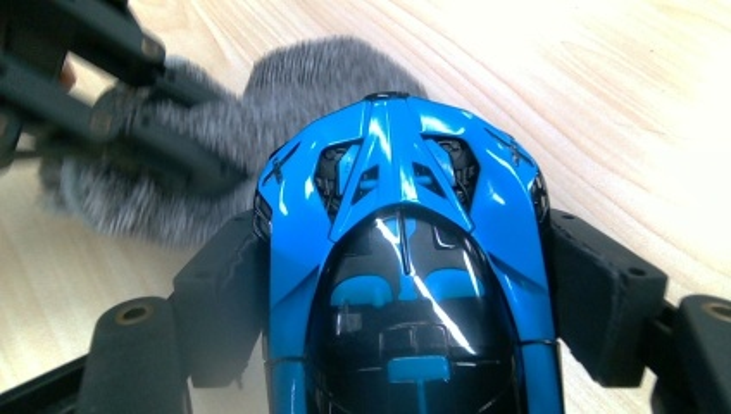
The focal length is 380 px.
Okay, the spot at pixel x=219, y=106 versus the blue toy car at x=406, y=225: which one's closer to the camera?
The blue toy car at x=406, y=225
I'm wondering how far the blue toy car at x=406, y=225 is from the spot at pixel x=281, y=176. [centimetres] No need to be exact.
3 cm
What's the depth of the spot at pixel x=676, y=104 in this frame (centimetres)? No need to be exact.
21 cm
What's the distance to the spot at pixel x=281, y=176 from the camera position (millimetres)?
76 mm
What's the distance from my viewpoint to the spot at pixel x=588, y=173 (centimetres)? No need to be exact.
19 cm
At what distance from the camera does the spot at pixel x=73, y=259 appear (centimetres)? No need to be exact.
19 cm
